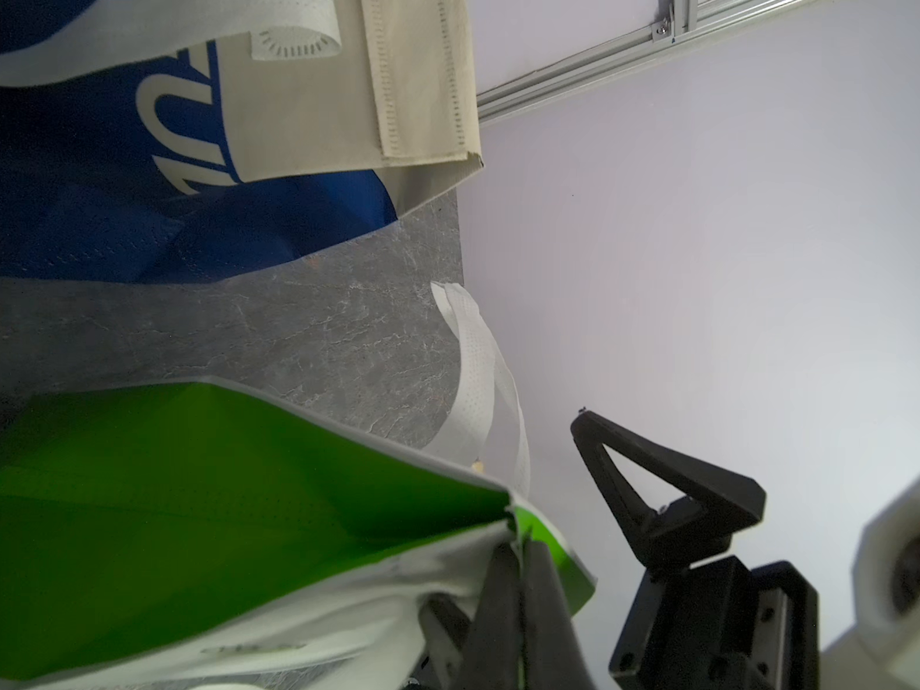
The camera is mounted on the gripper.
tip-to-white handle located at (118, 32) offset - left: 0.124 meters, up: 0.114 meters, forward: 0.091 meters
tip-to-bag located at (208, 161) offset - left: 0.107 meters, up: 0.079 meters, forward: 0.090 meters
